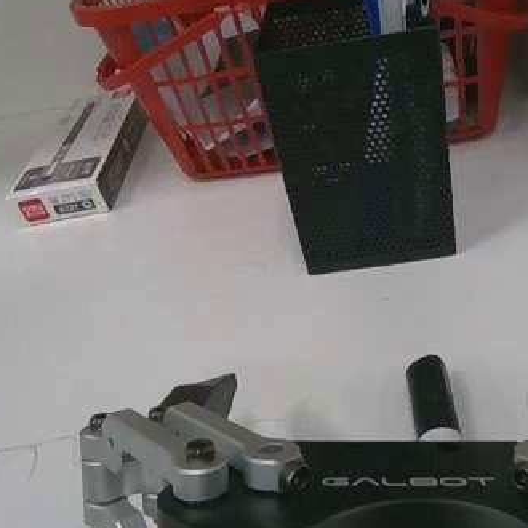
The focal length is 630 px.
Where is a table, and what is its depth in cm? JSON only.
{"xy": [44, 336], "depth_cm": 29.8}
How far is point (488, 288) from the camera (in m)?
0.275
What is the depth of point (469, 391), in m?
0.234
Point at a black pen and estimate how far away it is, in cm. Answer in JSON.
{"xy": [428, 397], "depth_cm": 21.7}
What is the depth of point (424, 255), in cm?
29.5
